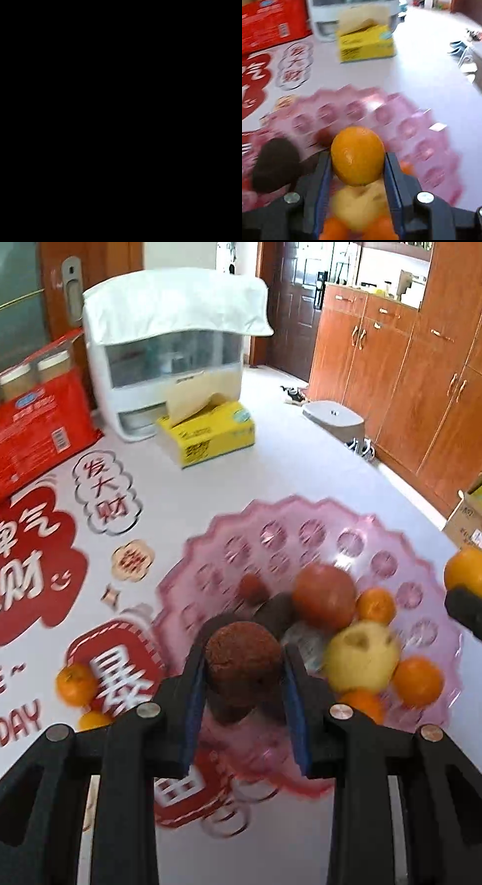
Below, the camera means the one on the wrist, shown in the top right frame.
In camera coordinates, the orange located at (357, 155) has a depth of 4.4 inches.
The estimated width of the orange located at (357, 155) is 1.2 inches.
